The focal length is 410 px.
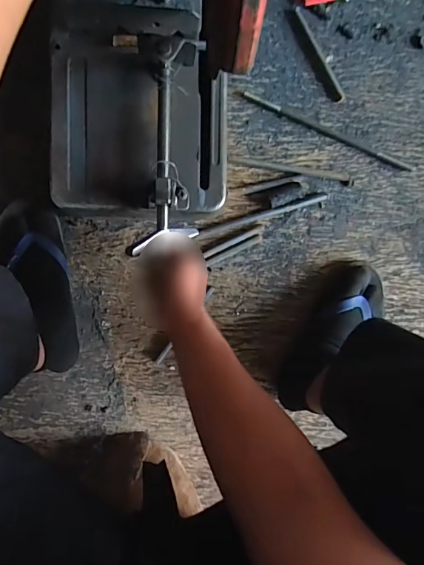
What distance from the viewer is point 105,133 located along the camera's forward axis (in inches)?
22.74

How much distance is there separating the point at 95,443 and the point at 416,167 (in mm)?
694

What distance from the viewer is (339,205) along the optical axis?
684mm

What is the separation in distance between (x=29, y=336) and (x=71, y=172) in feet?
0.798

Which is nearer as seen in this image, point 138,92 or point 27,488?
point 27,488

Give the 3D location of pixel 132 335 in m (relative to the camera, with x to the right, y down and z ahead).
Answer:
(-0.130, 0.086, 0.662)

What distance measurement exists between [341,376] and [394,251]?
29.3 centimetres

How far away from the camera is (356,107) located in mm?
684

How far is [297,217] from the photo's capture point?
681 millimetres

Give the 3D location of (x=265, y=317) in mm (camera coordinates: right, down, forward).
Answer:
(87, 58, 683)

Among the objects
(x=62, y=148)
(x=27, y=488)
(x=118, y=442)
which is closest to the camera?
(x=27, y=488)

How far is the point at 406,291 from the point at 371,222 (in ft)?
0.427

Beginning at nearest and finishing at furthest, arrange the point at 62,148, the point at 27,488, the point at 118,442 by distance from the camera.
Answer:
the point at 27,488 → the point at 62,148 → the point at 118,442

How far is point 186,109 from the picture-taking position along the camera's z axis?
0.588 m

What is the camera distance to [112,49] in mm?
570

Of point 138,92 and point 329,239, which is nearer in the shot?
point 138,92

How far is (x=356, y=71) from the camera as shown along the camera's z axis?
68.6 cm

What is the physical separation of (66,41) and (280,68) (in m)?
0.330

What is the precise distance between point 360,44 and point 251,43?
48.4 cm

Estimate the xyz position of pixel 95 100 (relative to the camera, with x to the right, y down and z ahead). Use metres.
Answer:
(-0.166, -0.259, 0.577)

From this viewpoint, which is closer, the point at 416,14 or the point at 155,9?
the point at 155,9

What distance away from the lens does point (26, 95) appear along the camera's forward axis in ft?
1.846

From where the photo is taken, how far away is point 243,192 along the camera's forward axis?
2.182 feet
